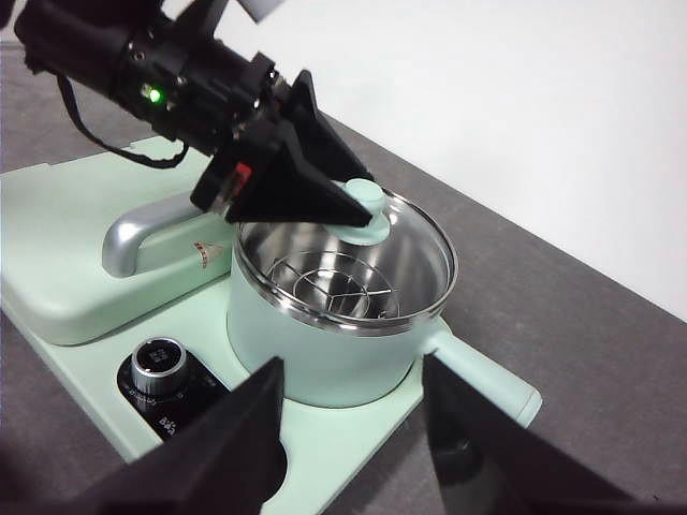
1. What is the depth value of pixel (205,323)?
37.0 cm
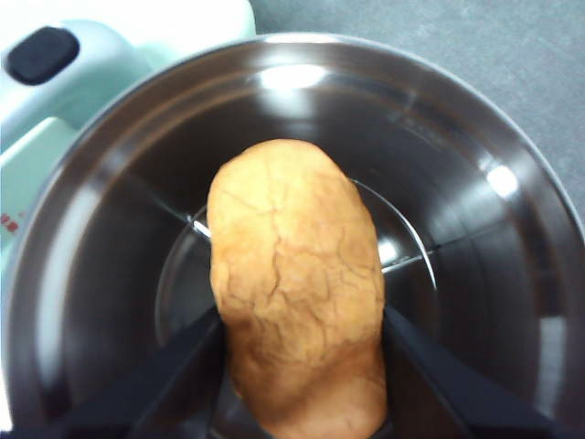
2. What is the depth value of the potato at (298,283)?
10.5 cm
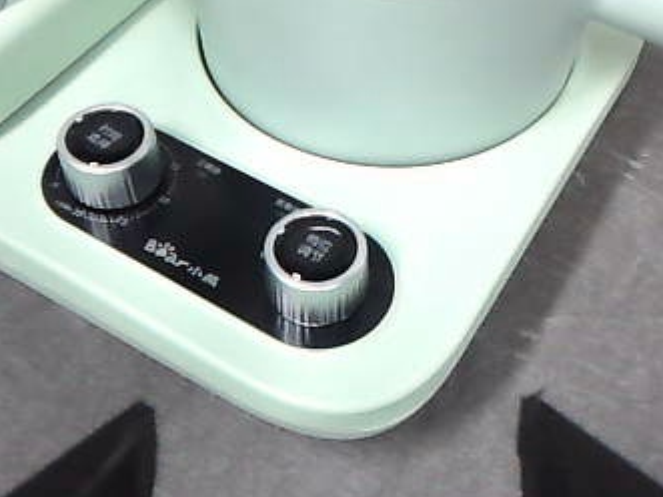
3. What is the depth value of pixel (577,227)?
38.5 cm
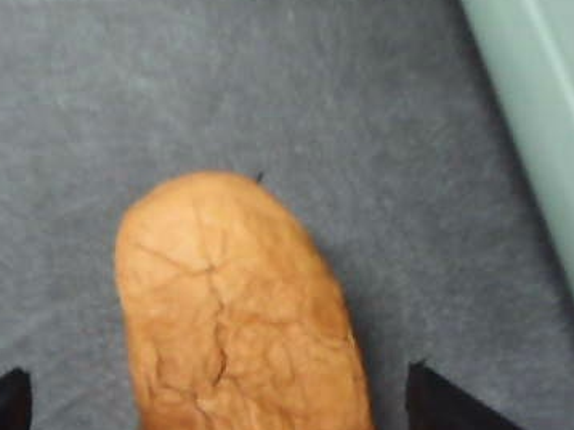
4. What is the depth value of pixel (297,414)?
14.3 cm
